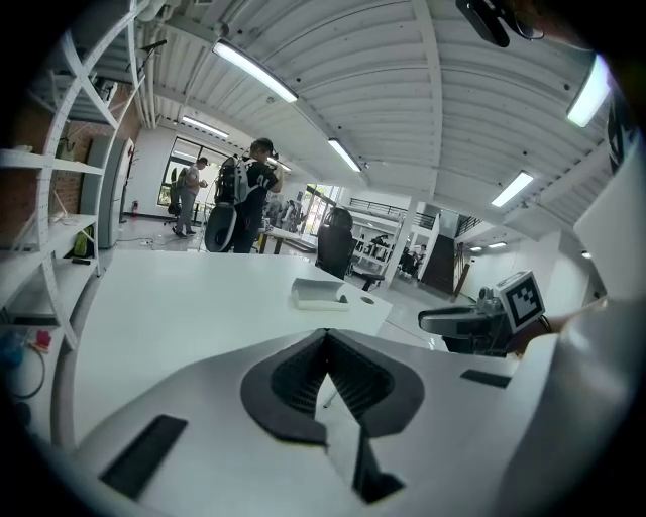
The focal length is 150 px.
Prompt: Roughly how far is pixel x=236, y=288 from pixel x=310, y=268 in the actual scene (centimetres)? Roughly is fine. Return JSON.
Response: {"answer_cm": 43}

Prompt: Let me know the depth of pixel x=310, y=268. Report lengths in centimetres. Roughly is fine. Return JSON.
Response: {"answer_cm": 76}

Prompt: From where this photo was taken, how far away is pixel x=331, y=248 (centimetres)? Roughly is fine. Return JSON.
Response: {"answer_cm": 123}

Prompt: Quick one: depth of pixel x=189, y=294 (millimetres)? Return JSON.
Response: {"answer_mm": 257}

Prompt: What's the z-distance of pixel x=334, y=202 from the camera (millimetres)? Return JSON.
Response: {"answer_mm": 4629}

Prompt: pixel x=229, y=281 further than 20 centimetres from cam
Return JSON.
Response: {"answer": true}

